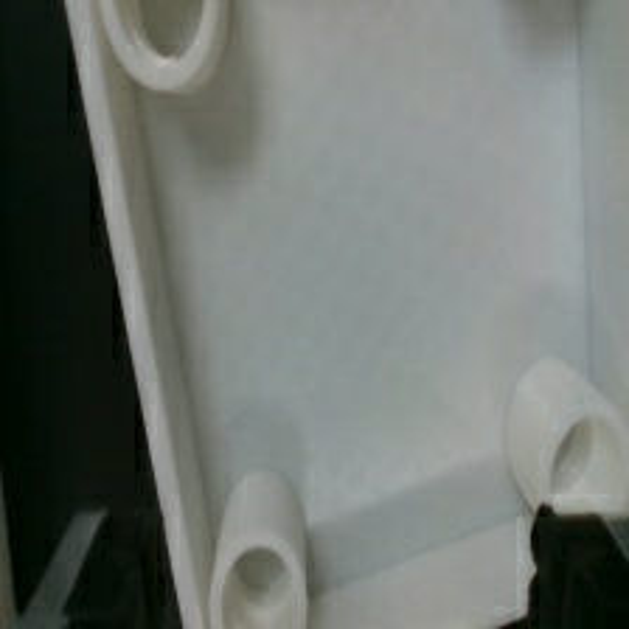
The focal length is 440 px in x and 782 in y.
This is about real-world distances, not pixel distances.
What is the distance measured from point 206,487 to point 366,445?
62 millimetres

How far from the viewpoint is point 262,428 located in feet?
0.56

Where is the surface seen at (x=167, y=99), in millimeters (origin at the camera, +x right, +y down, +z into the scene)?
(-51, -40, 150)

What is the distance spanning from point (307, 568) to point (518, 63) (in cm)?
13.2

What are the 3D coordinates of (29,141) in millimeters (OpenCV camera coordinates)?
(-98, -32, 150)

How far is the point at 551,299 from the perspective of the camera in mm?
169

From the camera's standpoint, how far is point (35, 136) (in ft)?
0.49

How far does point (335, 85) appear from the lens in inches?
6.01

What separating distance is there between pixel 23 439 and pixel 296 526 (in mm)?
102

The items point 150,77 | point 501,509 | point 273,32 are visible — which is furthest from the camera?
point 501,509

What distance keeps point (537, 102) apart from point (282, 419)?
11.3cm

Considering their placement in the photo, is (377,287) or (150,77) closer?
(150,77)

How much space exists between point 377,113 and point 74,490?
0.14 meters

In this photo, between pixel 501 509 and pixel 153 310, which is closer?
pixel 153 310

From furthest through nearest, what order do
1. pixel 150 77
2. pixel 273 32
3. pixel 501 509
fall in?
pixel 501 509 → pixel 273 32 → pixel 150 77

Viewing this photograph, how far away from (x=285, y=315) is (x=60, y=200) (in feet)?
0.26

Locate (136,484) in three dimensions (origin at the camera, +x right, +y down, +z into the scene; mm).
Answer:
(-70, 38, 170)

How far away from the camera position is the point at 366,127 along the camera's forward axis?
6.12 inches

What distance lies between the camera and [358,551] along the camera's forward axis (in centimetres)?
17.9

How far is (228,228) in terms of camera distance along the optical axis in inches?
6.19

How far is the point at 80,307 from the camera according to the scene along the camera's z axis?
15.9cm

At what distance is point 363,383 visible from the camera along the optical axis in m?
0.17
